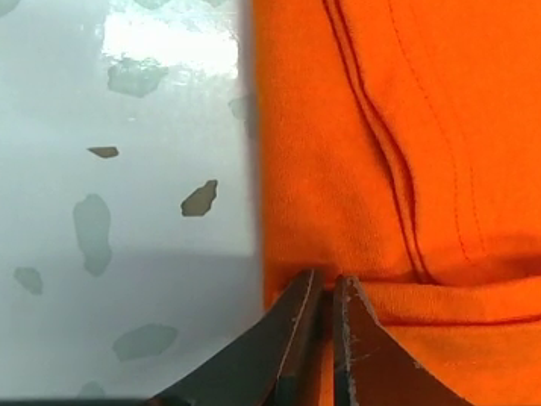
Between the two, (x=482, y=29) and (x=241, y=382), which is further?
(x=482, y=29)

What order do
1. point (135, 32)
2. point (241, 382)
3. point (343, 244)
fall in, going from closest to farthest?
point (241, 382) < point (135, 32) < point (343, 244)

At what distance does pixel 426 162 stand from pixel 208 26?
6.5cm

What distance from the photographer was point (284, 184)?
5.65 inches

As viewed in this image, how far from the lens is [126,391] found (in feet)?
0.48

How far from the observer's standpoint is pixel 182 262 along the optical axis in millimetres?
142

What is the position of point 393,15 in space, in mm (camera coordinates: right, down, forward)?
(30, -46, 141)

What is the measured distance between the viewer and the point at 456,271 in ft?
0.54

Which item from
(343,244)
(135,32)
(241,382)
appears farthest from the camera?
(343,244)

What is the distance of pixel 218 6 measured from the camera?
0.13m

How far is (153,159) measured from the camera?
0.439ft

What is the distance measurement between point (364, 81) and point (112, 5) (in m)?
0.06

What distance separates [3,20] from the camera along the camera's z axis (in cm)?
11.8

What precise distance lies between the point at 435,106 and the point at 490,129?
0.02 m

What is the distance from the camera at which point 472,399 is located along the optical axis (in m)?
0.17

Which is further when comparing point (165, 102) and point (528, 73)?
point (528, 73)

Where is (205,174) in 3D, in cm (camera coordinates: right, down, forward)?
(-1.4, -0.6, 13.9)

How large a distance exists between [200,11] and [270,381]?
82mm

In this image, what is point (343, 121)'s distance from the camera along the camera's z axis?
5.65 inches

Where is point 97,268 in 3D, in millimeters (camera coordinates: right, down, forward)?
(-37, 14, 136)

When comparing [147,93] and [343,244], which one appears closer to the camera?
[147,93]
